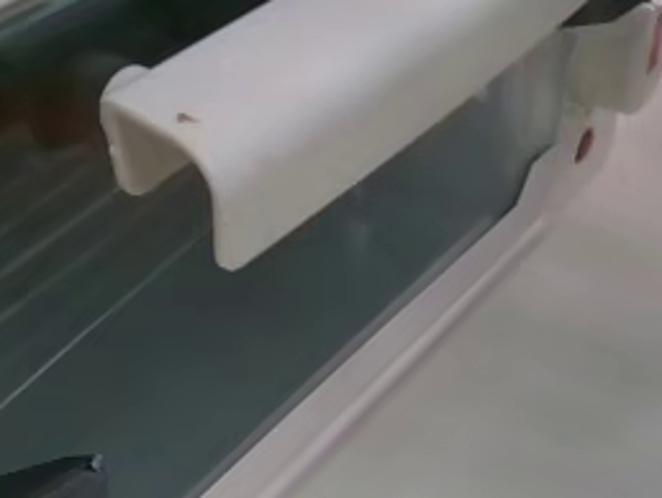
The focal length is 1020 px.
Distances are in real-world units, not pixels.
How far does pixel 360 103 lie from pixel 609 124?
23.2 centimetres

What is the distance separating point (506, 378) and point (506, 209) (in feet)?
0.187

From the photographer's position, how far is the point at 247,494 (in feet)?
0.926

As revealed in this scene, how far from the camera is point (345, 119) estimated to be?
0.543ft

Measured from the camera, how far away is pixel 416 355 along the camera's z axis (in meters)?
0.331

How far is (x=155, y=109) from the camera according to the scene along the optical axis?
153 mm

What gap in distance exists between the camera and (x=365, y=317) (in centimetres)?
31.7

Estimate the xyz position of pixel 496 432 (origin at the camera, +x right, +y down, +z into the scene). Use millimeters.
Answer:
(52, 57, 312)

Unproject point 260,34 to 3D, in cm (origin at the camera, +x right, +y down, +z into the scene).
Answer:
(-1.1, -3.3, 16.7)

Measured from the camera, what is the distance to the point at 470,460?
303mm

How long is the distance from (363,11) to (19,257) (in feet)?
0.484

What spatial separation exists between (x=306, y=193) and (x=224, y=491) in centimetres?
13.8

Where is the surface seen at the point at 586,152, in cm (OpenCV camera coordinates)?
(9.2, -3.4, 37.0)

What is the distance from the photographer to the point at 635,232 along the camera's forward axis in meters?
0.382

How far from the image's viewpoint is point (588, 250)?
37.6 cm

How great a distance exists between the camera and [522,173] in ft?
1.124
